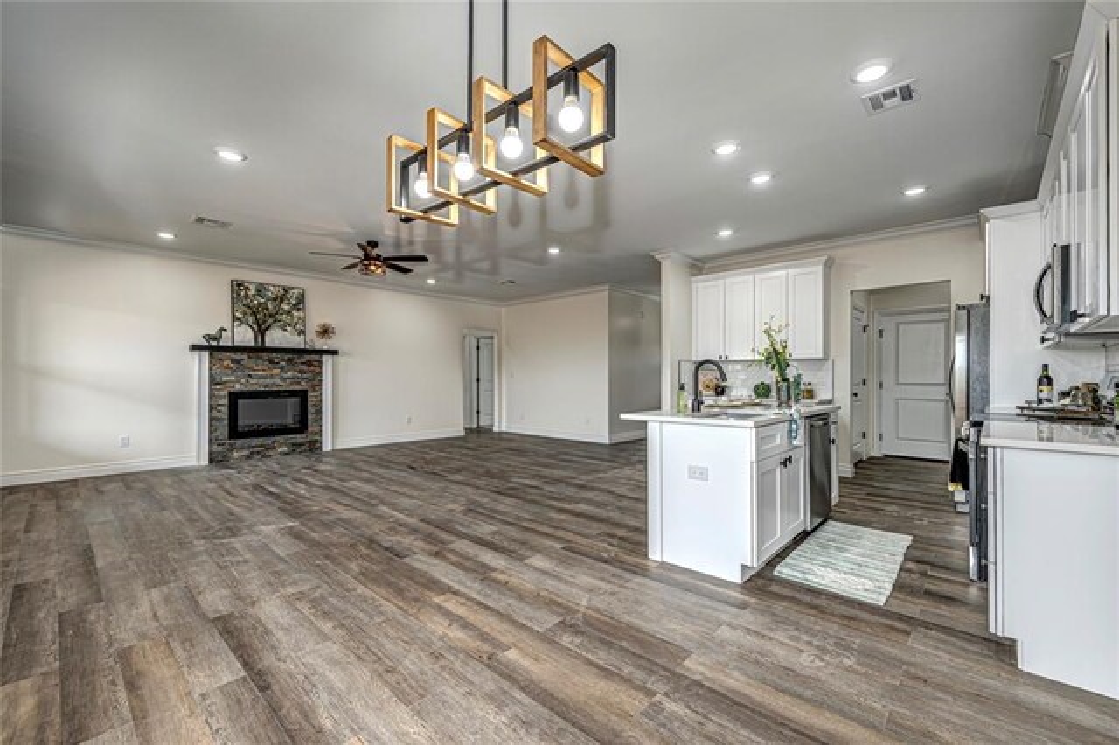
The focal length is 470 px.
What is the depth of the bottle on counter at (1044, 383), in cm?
315.2
